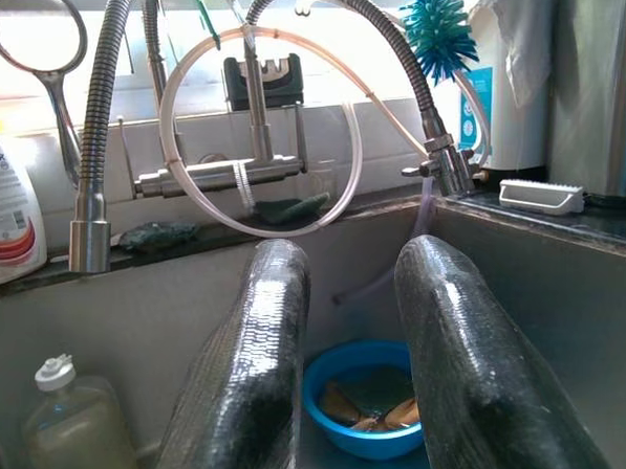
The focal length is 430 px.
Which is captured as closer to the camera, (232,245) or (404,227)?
(232,245)

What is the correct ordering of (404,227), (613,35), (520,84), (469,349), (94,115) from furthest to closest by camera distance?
(404,227) > (520,84) > (613,35) > (94,115) > (469,349)

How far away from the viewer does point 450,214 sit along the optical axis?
49.5 cm

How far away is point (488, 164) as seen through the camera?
1.660 feet

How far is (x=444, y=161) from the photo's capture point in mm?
358

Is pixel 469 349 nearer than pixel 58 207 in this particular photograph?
Yes

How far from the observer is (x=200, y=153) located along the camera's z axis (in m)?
0.48

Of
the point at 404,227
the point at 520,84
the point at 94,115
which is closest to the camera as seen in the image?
the point at 94,115

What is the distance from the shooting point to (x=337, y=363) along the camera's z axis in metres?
0.52

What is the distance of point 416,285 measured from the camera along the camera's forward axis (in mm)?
84

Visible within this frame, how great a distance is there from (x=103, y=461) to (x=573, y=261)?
462 mm

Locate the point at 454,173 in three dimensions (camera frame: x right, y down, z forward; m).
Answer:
(0.122, -0.053, 0.360)

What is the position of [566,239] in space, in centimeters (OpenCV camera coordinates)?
(22.5, 0.4, 36.4)

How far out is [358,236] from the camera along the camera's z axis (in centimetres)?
51.1

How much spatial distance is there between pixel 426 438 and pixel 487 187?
48.8 cm

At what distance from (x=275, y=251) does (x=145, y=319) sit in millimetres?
387

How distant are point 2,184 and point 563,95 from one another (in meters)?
0.56

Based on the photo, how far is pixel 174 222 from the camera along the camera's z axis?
17.85 inches

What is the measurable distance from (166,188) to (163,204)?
0.095ft

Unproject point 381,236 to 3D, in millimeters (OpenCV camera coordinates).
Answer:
(85, 2, 523)

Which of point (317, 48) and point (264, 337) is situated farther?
point (317, 48)

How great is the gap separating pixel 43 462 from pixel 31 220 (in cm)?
21.6

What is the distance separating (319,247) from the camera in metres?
0.49
